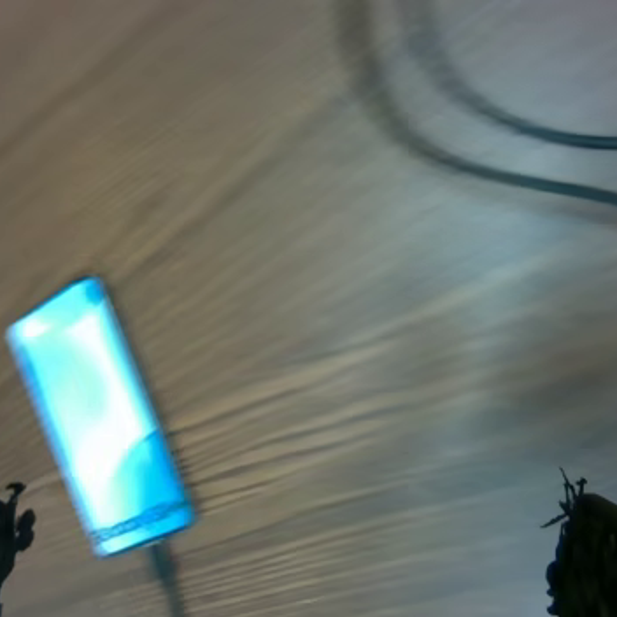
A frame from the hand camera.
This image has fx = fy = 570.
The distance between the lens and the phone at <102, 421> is 13.2 in.
